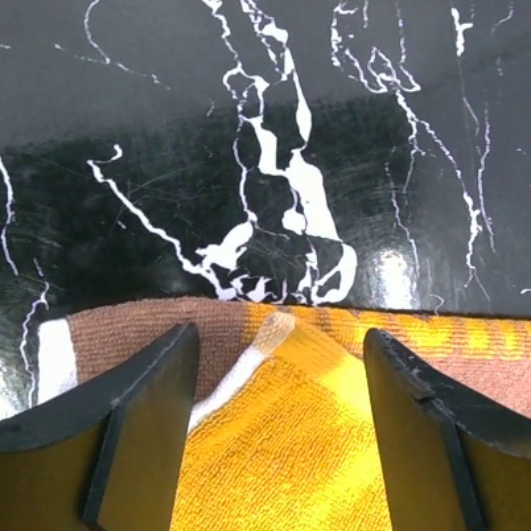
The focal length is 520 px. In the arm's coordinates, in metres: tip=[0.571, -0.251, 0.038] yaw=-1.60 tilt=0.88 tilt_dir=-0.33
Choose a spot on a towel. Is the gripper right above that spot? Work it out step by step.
Towel: at (280, 505)
Where the gripper would land: (275, 339)
Gap right in the picture: about 0.004 m
Gap up in the picture: about -0.053 m
Picture right, in the arm's axes = (cos(yaw), sin(yaw)) = (cos(-1.60), sin(-1.60)) = (-0.029, -1.000)
Picture up, in the arm's axes = (-sin(yaw), cos(yaw)) = (1.000, -0.029)
Move = gap right * picture right + gap up * picture up = 0.004 * (-0.029, -1.000) + (-0.053) * (1.000, -0.029) = (-0.053, -0.002) m
Goal = tip + move = (0.571, -0.251) + (-0.053, -0.002) = (0.518, -0.253) m
Length of the move = sqrt((-0.053)^2 + (-0.002)^2) = 0.053 m
Lined up (within 0.02 m)? 0.053 >= 0.02, so no
